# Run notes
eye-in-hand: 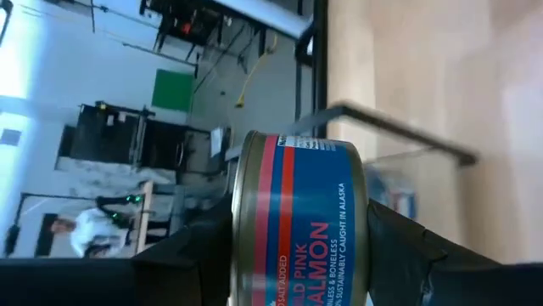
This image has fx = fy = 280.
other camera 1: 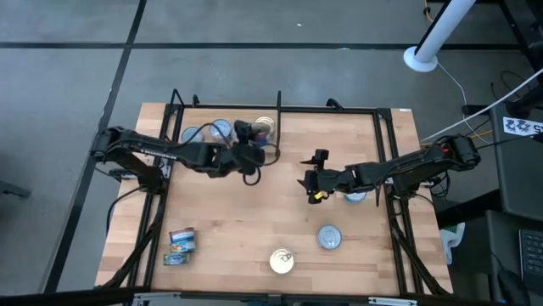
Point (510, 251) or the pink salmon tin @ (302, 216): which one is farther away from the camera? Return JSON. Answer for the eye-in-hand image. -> {"answer": "point (510, 251)"}
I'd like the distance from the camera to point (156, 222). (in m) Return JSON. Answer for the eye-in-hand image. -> {"answer_m": 2.85}
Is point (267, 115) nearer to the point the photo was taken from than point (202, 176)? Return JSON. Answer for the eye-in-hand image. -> {"answer": true}
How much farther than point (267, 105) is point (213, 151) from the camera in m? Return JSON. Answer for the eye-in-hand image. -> {"answer_m": 0.79}
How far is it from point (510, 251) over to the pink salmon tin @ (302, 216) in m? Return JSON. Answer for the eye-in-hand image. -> {"answer_m": 0.25}
